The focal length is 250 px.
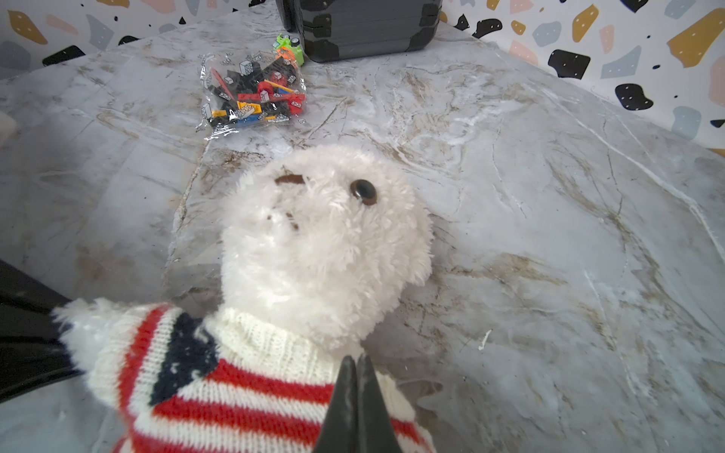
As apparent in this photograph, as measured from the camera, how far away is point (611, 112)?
35.1 cm

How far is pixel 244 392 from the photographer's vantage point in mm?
101

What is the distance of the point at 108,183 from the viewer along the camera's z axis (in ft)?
0.86

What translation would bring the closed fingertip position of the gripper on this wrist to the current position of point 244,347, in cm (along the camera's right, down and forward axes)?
(-4.7, -0.1, 1.5)

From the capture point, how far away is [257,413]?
0.318 feet

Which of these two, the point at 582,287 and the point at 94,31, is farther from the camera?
the point at 94,31

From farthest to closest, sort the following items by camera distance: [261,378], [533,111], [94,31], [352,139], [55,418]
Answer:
[94,31] → [533,111] → [352,139] → [55,418] → [261,378]

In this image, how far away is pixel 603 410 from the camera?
0.572 feet

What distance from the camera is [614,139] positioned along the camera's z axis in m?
0.32

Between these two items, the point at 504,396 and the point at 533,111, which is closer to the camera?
the point at 504,396

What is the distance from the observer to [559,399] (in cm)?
17.7

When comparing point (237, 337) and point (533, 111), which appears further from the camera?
point (533, 111)

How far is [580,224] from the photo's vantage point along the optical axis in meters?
0.25

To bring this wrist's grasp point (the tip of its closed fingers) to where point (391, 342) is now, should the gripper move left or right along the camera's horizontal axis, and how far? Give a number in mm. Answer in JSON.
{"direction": "right", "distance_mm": 27}

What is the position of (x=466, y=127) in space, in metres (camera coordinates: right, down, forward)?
(0.140, -0.114, 0.324)

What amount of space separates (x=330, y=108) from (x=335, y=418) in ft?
1.08

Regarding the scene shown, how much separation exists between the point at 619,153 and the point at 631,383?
25.7 cm

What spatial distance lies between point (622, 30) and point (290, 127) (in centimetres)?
47.3

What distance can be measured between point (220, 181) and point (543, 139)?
383 mm

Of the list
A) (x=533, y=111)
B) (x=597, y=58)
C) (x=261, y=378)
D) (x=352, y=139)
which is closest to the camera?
(x=261, y=378)

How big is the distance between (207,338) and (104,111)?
37.0 centimetres

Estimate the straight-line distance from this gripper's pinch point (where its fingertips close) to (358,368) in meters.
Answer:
0.01

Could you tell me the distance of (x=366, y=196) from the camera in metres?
0.14

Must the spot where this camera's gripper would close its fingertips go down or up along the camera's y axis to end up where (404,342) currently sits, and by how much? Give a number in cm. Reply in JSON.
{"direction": "down", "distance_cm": 3.4}

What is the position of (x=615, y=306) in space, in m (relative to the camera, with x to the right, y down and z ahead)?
(0.215, 0.065, 0.212)

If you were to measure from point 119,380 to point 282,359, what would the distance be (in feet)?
0.23

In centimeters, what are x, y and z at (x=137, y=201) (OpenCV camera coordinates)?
(-21.5, -2.0, 25.1)
